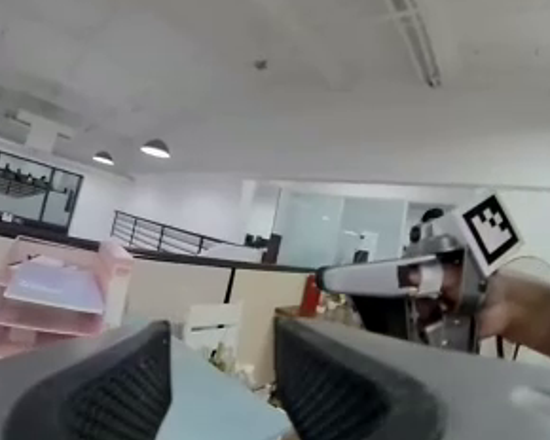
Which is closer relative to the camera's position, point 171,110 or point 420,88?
point 420,88

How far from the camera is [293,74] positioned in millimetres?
3964

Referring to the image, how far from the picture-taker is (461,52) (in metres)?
2.757

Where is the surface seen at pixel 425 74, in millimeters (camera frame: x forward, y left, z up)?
(3242, -1973, 1748)

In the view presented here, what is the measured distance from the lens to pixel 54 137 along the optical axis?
512.9 cm

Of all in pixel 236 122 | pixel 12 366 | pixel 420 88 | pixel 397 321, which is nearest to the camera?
pixel 12 366

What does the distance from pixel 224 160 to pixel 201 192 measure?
1.070 metres

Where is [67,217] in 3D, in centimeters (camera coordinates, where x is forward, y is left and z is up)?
(579.3, 500.8, -5.0)

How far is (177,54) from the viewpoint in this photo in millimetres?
3522

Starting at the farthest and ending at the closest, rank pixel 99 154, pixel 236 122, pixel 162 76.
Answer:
pixel 99 154
pixel 236 122
pixel 162 76

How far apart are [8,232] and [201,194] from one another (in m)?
5.168

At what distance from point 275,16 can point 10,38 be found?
4062mm

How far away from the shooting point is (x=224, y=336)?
137.0cm

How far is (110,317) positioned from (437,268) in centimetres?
64.4

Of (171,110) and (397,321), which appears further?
(171,110)

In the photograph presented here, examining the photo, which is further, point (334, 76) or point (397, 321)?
point (334, 76)

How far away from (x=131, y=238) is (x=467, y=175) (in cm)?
651.4

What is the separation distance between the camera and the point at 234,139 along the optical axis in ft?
16.453

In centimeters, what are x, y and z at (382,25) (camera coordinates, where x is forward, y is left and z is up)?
(271.9, -127.4, 207.7)

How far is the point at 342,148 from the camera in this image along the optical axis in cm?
406.0

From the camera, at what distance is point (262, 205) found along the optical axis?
5.886m

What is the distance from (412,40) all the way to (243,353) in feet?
10.928

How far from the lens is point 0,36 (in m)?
2.501
